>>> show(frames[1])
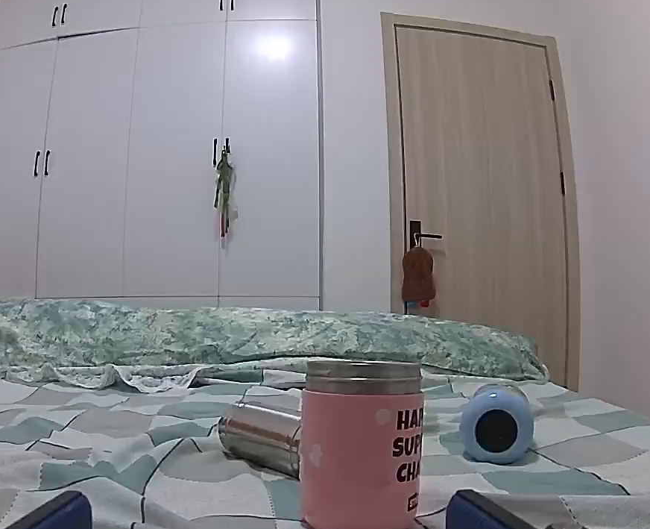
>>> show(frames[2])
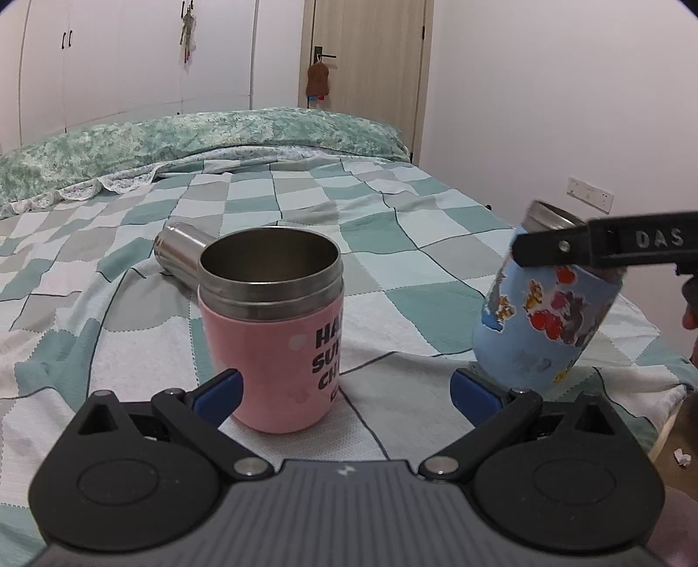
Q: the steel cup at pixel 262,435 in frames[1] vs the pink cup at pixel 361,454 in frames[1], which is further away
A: It would be the steel cup.
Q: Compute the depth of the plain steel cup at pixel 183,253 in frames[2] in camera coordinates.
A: It's roughly 31.0 centimeters from the lens.
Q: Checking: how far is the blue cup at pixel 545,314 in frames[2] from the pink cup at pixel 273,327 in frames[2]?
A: Around 14.0 centimeters.
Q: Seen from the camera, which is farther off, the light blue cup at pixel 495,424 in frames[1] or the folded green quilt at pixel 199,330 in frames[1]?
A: My answer is the folded green quilt.
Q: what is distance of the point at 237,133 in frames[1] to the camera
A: Somewhere near 240.4 centimeters.
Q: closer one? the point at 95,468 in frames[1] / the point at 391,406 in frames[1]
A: I'd say the point at 391,406 in frames[1].
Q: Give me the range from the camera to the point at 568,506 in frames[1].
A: It's about 32.8 centimeters away.
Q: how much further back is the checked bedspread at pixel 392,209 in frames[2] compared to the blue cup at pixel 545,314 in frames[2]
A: About 38.7 centimeters further away.
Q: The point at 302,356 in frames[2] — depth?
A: Approximately 15.7 centimeters.
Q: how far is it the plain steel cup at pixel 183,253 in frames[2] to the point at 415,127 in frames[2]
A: Roughly 224.7 centimeters in a straight line.
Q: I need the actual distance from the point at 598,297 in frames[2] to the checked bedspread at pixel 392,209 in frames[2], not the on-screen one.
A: 43.3 centimeters
